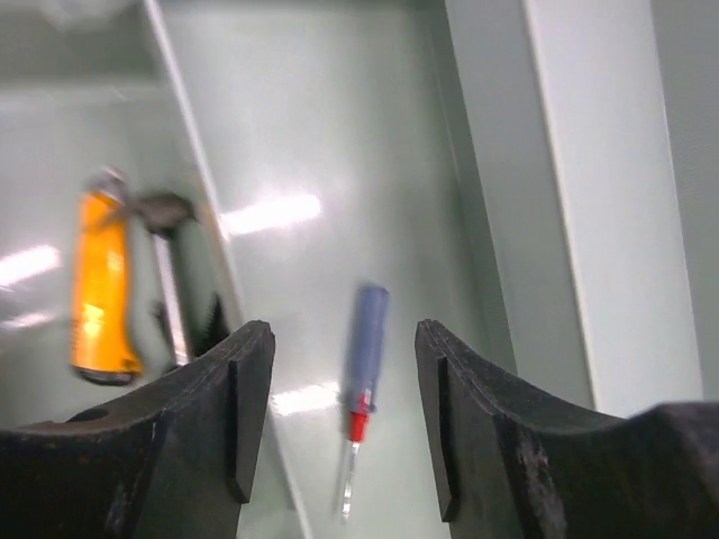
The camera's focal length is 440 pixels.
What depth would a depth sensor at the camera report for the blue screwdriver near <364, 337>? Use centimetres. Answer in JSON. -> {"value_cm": 24.8}
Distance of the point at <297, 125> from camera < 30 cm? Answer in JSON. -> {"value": true}
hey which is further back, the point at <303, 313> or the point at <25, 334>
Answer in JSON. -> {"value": "point at <25, 334>"}
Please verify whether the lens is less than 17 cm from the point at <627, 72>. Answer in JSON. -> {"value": false}
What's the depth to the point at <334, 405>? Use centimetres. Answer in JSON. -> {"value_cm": 23.7}
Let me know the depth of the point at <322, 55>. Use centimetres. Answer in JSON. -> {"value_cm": 23.8}
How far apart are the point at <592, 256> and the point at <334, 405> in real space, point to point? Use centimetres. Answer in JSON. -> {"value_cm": 16.8}
